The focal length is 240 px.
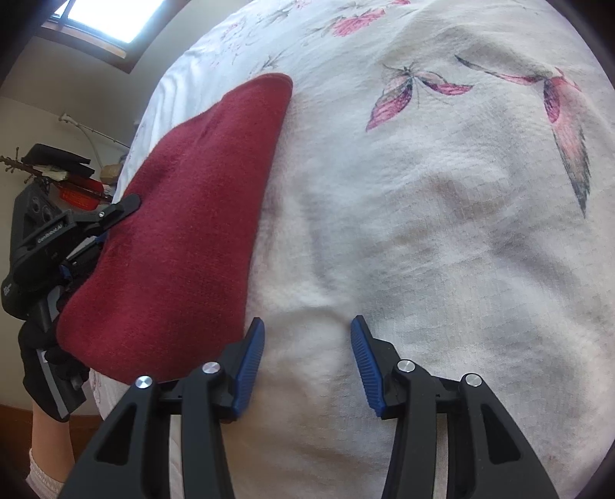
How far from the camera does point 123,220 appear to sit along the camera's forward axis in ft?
0.49

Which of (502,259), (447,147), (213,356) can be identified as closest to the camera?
(502,259)

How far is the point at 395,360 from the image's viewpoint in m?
0.08

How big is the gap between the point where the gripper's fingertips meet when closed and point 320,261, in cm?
3.7

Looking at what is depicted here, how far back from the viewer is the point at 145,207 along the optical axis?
0.15 metres

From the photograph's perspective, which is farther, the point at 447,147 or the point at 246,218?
the point at 246,218

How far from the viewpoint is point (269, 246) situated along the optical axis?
15.1 centimetres

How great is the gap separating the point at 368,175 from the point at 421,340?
3.67 inches

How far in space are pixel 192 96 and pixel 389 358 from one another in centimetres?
65.8

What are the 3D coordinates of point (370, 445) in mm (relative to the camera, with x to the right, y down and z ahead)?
(31, 93, 88)

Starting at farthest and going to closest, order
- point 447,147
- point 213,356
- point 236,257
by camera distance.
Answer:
point 236,257 → point 213,356 → point 447,147

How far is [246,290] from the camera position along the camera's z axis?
0.15 m

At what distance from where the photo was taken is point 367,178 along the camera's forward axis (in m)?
0.13

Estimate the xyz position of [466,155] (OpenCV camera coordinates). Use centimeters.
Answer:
(8.2, -5.5, 9.2)

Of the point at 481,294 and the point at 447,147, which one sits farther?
the point at 447,147

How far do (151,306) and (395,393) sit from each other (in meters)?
0.14

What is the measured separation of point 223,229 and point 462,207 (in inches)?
5.32

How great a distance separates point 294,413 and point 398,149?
0.539 feet

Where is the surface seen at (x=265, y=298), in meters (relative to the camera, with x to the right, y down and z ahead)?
(-0.026, 0.023, 0.141)

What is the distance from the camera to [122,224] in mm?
145

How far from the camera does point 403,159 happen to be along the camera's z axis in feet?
0.38

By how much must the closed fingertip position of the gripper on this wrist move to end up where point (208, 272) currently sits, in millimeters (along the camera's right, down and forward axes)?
(-60, -30, 1)

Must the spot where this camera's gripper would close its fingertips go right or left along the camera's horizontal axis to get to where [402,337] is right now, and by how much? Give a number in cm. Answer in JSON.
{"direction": "right", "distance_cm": 4.2}

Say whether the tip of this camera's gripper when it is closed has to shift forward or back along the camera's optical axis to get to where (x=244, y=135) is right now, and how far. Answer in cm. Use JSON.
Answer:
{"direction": "forward", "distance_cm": 2.5}

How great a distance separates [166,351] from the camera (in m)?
0.11

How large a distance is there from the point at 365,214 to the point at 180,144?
0.574 feet
